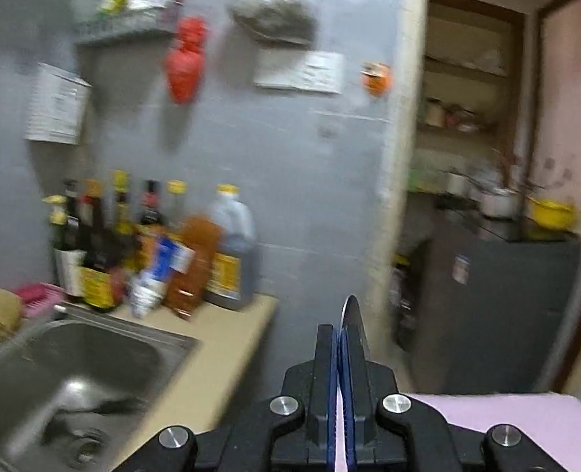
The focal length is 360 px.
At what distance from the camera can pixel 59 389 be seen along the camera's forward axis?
564 mm

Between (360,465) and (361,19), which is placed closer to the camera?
(360,465)

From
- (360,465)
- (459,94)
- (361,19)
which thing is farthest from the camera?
(459,94)

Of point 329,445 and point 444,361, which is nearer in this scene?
point 329,445

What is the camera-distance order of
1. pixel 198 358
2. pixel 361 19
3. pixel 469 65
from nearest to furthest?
pixel 198 358 < pixel 361 19 < pixel 469 65

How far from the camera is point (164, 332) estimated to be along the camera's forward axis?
24.60 inches

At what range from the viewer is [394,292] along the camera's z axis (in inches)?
67.59

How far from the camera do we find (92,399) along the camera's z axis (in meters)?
0.59

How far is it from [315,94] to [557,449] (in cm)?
78.4

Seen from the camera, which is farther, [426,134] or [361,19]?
[426,134]

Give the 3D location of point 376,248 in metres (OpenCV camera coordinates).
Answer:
(0.186, 0.028, 0.757)

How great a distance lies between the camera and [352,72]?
0.67 m

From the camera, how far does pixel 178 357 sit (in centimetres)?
56.0

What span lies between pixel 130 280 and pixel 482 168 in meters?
1.94

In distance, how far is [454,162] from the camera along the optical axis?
75.62 inches

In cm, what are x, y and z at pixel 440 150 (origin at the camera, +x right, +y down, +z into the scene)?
(87.2, -51.3, 192.2)

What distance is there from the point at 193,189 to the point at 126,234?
184mm

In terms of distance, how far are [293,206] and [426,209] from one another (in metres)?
1.41

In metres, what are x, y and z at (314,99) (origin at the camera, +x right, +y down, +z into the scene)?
(0.045, -0.281, 0.696)

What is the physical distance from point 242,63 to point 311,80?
0.517 feet

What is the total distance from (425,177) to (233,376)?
1.73 metres

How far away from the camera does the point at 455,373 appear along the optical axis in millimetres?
1215

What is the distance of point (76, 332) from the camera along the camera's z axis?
0.62 meters
